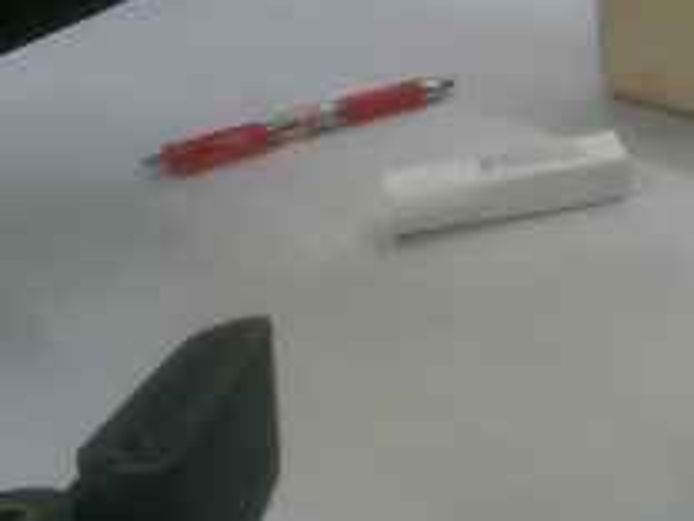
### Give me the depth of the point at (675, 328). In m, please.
0.211 meters

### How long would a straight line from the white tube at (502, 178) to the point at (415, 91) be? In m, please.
0.103 meters

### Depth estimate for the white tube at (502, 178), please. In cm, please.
25.6 centimeters

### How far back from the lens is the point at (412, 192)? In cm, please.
26.0 centimeters

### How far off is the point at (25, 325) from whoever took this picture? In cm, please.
28.8 centimeters

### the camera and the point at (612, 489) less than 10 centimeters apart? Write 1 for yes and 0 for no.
0

